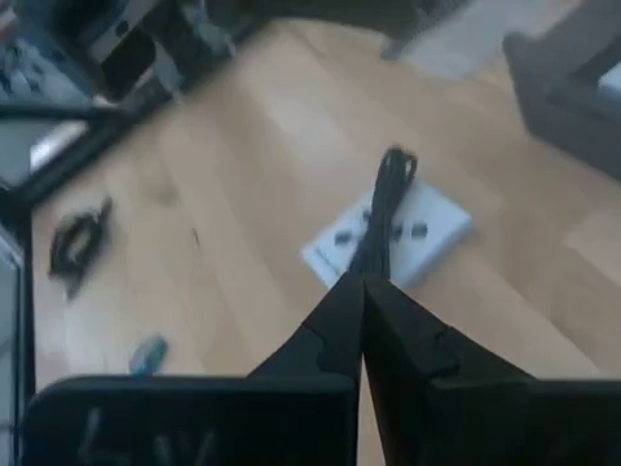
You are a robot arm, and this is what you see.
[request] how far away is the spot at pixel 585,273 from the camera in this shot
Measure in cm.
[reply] 27.3cm
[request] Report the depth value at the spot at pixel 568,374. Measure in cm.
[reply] 24.8cm
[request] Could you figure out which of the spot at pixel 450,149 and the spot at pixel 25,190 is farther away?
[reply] the spot at pixel 25,190
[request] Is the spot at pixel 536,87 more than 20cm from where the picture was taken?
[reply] yes
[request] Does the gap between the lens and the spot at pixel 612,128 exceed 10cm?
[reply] yes
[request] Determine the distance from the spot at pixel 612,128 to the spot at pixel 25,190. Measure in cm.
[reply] 74.8cm
